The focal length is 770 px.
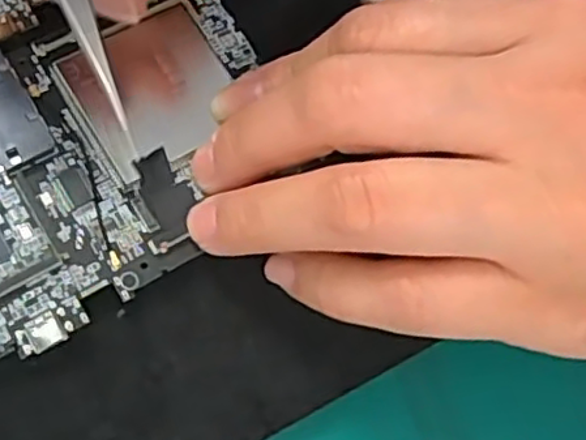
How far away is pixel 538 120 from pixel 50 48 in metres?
0.12

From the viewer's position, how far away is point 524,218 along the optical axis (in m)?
0.16

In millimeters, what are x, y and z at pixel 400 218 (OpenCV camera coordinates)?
(20, 0, 156)

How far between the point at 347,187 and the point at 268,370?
0.196 ft

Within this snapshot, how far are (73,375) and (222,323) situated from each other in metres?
0.04

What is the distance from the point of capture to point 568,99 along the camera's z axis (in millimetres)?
156

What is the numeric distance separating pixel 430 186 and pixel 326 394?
0.07 m

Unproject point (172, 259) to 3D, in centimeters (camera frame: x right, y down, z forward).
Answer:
(-3.0, 1.0, 19.1)

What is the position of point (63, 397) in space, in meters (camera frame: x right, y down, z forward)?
(-0.056, 0.043, 0.181)

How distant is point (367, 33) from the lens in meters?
0.18

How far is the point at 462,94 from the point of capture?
156 mm

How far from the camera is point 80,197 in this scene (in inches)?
7.47

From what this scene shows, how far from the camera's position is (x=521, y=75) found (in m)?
0.16

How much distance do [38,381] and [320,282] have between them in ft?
0.24

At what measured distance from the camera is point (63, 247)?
0.18 meters

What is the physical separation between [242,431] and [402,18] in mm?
102

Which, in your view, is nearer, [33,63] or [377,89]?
[377,89]

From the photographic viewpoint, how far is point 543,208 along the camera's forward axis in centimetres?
15.7

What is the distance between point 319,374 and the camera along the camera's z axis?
0.645 ft
